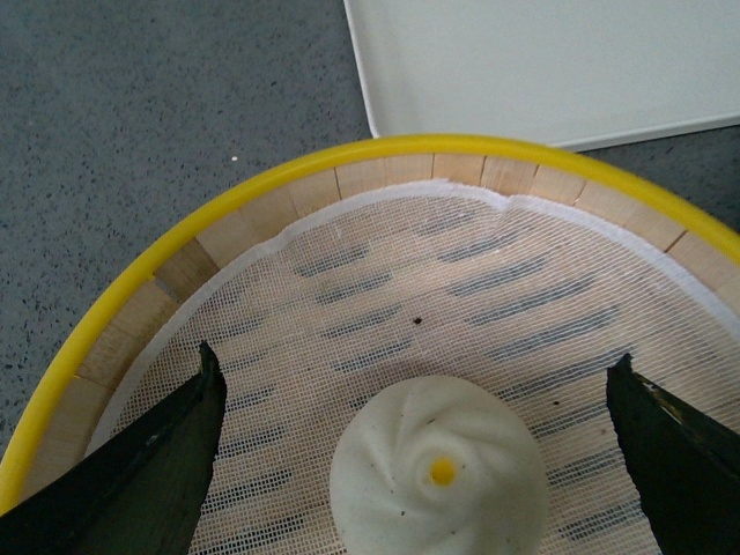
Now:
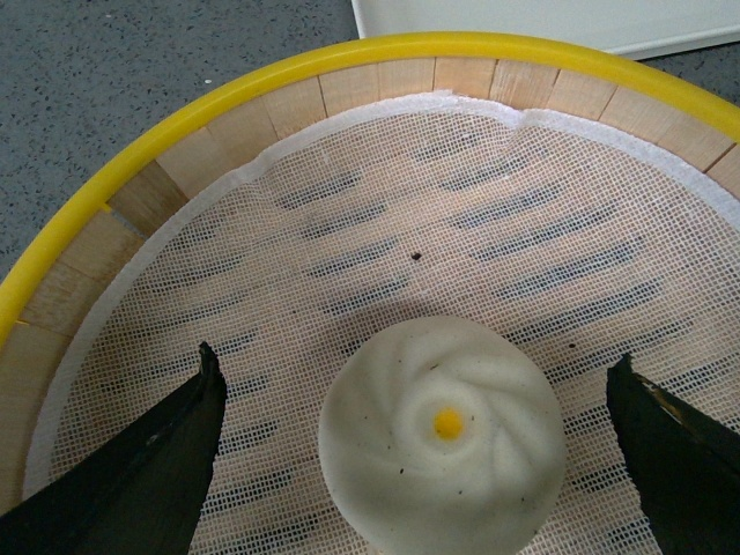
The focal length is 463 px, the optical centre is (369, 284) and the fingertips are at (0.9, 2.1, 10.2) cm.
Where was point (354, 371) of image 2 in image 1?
[362, 424]
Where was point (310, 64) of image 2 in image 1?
[328, 159]
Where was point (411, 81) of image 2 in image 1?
[413, 171]
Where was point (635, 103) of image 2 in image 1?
[602, 193]
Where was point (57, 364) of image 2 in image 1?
[100, 414]
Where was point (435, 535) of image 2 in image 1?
out of view
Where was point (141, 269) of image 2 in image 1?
[176, 329]
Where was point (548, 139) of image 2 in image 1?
[532, 219]
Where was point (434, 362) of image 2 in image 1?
[432, 416]
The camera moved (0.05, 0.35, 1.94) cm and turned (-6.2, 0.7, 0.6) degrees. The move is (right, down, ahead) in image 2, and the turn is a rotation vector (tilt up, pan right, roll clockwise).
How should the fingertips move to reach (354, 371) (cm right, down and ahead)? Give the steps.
Match in image 1: (362, 424)
Lens distortion: small
With the camera's turn undone = (362, 424) rotated by (6.2, -0.7, -0.6) degrees = (358, 371)
Disparity in x = 358 - 354 = 4 px, too small to triangulate
Depth ~ 10.8 cm
Right of the camera = (x - centre x) * depth / focal length = (354 - 369) * 10.8 / 463 = -0.3 cm
Down from the camera = (y - centre y) * depth / focal length = (371 - 284) * 10.8 / 463 = 2.0 cm
From the fingertips = (right, down, depth) - fingertips = (-0.3, 2.0, 10.8) - (0.9, 2.1, 10.2) = (-1.2, -0.1, 0.6) cm
Between the fingers? maybe
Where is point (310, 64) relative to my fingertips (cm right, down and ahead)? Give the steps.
Match in image 1: (328, 159)
Lens distortion: small
With the camera's turn undone = (328, 159) rotated by (6.2, -0.7, -0.6) degrees = (319, 104)
Disparity in y = 104 - 64 = 40 px
Pixels from centre = 104 - 284 = -180 px
Depth = (focal length * move down - pixels from centre * move ahead) / disparity = (463 * 0.35 - (-180) * 1.94) / 40 = (162.05 - (-349.2)) / 40 = 511.25 / 40 = 12.8 cm
Right of the camera = (x - centre x) * depth / focal length = (310 - 369) * 12.8 / 463 = -1.6 cm
Down from the camera = (y - centre y) * depth / focal length = (64 - 284) * 12.8 / 463 = -6.1 cm
From the fingertips = (right, down, depth) - fingertips = (-1.6, -6.1, 12.8) - (0.9, 2.1, 10.2) = (-2.5, -8.2, 2.6) cm
Between the fingers? no
